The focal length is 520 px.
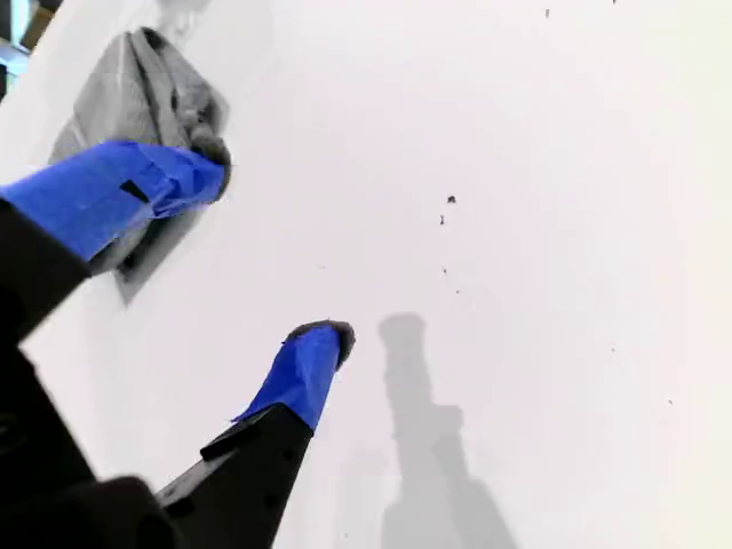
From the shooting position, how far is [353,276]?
0.719 ft

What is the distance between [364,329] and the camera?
21.0 cm

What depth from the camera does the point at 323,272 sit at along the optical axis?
0.230 metres

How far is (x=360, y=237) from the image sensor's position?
8.71 inches

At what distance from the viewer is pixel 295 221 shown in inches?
9.71

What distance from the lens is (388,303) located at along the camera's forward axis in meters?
0.206

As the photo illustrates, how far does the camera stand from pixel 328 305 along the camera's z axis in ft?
0.736

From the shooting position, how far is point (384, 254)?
0.695 feet
